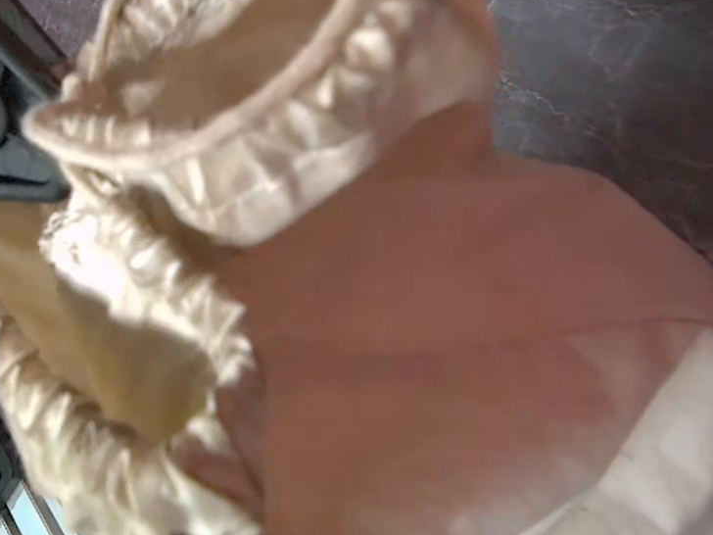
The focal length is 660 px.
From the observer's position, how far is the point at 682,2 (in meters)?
0.323

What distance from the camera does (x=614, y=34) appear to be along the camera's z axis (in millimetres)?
331

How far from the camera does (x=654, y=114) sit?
1.049 ft

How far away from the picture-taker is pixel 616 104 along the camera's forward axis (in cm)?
32.6

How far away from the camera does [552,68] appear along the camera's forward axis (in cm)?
33.9
